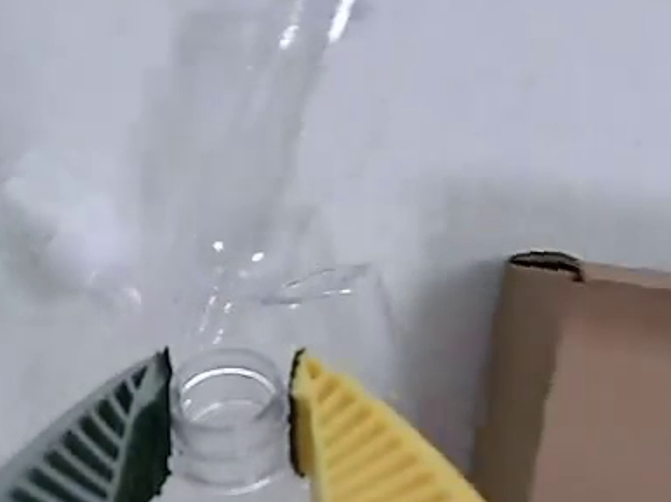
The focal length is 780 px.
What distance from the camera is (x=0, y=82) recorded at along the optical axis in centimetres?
23.9

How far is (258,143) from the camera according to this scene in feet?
0.849

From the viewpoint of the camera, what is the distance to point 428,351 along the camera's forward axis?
0.908ft

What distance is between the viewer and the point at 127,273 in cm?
25.2

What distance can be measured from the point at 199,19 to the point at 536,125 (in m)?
0.120

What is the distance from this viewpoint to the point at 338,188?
0.266 meters

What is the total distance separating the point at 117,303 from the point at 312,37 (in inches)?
4.27

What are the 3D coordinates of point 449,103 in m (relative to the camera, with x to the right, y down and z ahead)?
(0.038, -0.050, 0.272)

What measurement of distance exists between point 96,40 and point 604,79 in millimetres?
172

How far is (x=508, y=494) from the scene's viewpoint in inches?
9.97

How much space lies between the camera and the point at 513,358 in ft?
0.875

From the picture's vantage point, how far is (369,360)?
272mm

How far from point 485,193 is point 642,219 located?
0.058 meters

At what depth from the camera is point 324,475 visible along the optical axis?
10.7cm

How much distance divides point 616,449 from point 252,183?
6.36 inches

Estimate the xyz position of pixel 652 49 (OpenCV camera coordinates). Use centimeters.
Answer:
(10.8, -6.9, 28.6)

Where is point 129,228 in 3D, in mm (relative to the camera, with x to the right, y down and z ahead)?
(-67, -7, 251)

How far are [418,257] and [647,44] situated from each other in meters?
0.108
